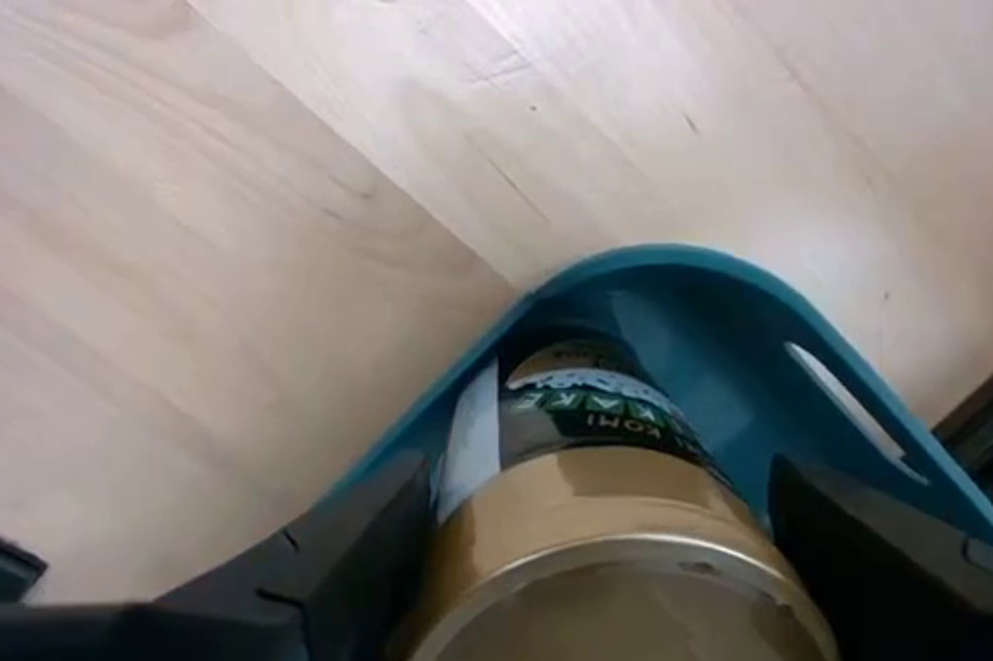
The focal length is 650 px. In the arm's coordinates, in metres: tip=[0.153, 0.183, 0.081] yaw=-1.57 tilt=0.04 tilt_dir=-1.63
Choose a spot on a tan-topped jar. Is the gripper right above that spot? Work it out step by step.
Tan-topped jar: at (612, 585)
Spot straight below the gripper: (609, 475)
Error right in the picture ≈ -0.005 m
Error up in the picture ≈ 0.007 m, after correcting for the viewing angle (in raw pixels, the point is below the landing spot)
Picture right, in the arm's axes = (cos(yaw), sin(yaw)) = (cos(-1.57), sin(-1.57)) = (0.001, -1.000)
Picture up, in the arm's axes = (-sin(yaw), cos(yaw)) = (1.000, 0.001)
Move = error right × picture right + error up × picture up = -0.005 × (0.001, -1.000) + 0.007 × (1.000, 0.001) = (0.007, 0.005) m
Goal = tip + move = (0.153, 0.183) + (0.007, 0.005) = (0.160, 0.188) m
Length of the move = √(0.007² + 0.005²) = 0.009 m
Lined up (within 0.02 m)? 0.009 < 0.02, so yes
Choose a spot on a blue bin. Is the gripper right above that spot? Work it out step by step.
Blue bin: at (702, 332)
Spot straight below the gripper: (609, 475)
Error right in the picture ≈ 0.040 m
Error up in the picture ≈ -0.004 m
Picture right, in the arm's axes = (cos(yaw), sin(yaw)) = (cos(-1.57), sin(-1.57)) = (0.001, -1.000)
Picture up, in the arm's axes = (-sin(yaw), cos(yaw)) = (1.000, 0.001)
Move = error right × picture right + error up × picture up = 0.040 × (0.001, -1.000) + (-0.004) × (1.000, 0.001) = (-0.004, -0.040) m
Goal = tip + move = (0.153, 0.183) + (-0.004, -0.040) = (0.149, 0.143) m
Length of the move = √((-0.004)² + (-0.040)²) = 0.040 m
Lined up (within 0.02 m)? 0.040 ≥ 0.02, so no
